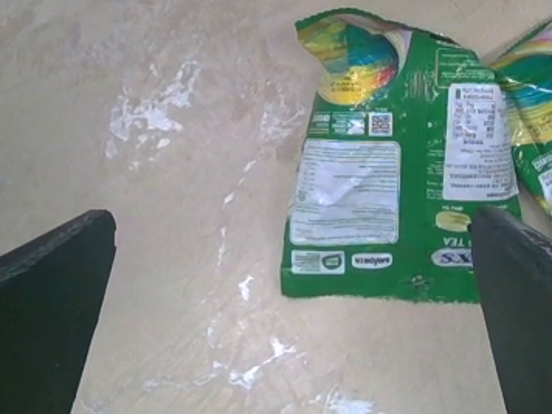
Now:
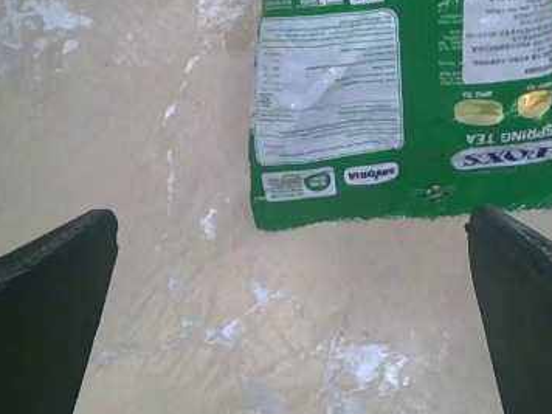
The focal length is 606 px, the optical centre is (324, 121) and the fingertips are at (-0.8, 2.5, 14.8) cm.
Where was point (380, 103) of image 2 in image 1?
[383, 207]
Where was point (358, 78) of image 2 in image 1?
[369, 187]
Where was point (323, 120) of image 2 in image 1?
[341, 215]
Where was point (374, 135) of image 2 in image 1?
[377, 231]
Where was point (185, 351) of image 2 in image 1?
[212, 388]
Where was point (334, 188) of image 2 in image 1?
[343, 268]
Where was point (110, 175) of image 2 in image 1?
[177, 241]
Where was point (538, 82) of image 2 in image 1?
[497, 204]
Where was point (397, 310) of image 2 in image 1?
[382, 374]
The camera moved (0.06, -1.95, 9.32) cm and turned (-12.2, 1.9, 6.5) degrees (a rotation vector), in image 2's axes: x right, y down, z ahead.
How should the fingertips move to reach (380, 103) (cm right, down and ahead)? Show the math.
Match in image 1: (383, 207)
Lens distortion: small
Corrected for the turn = (383, 207) rotated by (12.2, -1.9, -6.5) degrees = (364, 71)
Shift in y = 71 - 103 = -32 px
Pixels from centre = 71 - 121 = -50 px
Depth = (focal length × move down - pixels from centre × move ahead) / shift = (606 × (-1.95) - (-50) × 9.32) / (-32) = (-1181.7 - (-466)) / (-32) = -715.7 / (-32) = 22.4 cm
Right of the camera = (x - centre x) × depth / focal length = (380 - 324) × 22.4 / 606 = 2.1 cm
Down from the camera = (y - centre y) × depth / focal length = (103 - 121) × 22.4 / 606 = -0.7 cm
From the fingertips = (right, down, depth) - fingertips = (2.1, -0.7, 22.4) - (-0.8, 2.5, 14.8) = (2.9, -3.2, 7.6) cm
Between the fingers? no
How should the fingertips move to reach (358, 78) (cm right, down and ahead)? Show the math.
Match in image 1: (369, 187)
Lens distortion: small
Corrected for the turn = (369, 187) rotated by (12.2, -1.9, -6.5) degrees = (349, 53)
Shift in y = 53 - 78 = -25 px
Pixels from centre = 53 - 121 = -68 px
Depth = (focal length × move down - pixels from centre × move ahead) / shift = (606 × (-1.95) - (-68) × 9.32) / (-25) = (-1181.7 - (-633.76)) / (-25) = -547.94 / (-25) = 21.9 cm
Right of the camera = (x - centre x) × depth / focal length = (358 - 324) × 21.9 / 606 = 1.2 cm
Down from the camera = (y - centre y) × depth / focal length = (78 - 121) × 21.9 / 606 = -1.6 cm
From the fingertips = (right, down, depth) - fingertips = (1.2, -1.6, 21.9) - (-0.8, 2.5, 14.8) = (2.0, -4.1, 7.1) cm
Between the fingers? no
